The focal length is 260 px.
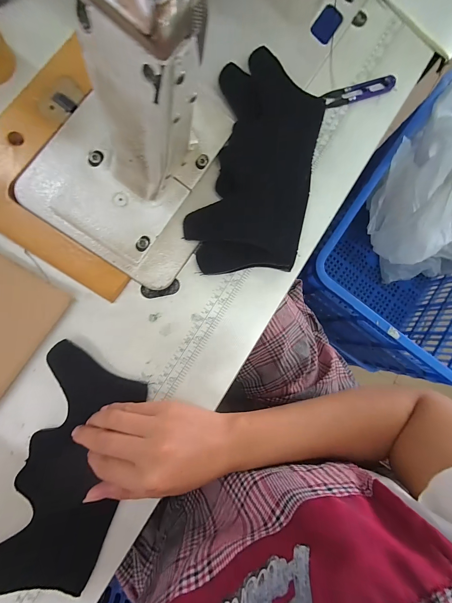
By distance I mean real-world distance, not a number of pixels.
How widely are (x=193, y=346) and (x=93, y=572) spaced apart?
9.12 inches

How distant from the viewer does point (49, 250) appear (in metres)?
0.272

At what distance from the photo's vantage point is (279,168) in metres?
0.310

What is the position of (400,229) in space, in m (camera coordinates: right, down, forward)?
(0.385, -0.158, 0.581)

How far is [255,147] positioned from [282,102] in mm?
64

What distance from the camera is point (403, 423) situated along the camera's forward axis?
261 mm

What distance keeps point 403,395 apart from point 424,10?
0.496 meters

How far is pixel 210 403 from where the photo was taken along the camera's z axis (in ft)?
0.916

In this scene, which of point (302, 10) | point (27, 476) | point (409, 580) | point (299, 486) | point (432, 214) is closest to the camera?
point (409, 580)

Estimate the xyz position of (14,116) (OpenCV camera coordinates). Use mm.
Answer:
(-209, -183, 261)

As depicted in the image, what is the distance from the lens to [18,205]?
259 millimetres

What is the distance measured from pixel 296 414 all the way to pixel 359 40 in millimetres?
471

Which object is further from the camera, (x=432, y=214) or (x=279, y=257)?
(x=432, y=214)

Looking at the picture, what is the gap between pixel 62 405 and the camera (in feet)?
0.852

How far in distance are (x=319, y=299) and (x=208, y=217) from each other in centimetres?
37.8

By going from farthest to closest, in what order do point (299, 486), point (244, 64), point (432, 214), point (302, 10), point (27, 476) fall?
point (432, 214) → point (302, 10) → point (244, 64) → point (27, 476) → point (299, 486)

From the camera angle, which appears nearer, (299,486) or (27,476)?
(299,486)

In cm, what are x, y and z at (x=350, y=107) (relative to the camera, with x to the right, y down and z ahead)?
(15.6, -24.2, 33.1)

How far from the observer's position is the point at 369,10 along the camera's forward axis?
13.67 inches

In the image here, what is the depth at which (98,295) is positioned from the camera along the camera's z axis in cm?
27.8

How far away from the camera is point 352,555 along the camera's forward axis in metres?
0.158

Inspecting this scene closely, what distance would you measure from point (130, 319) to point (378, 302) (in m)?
0.771

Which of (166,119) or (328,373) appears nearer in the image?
(166,119)
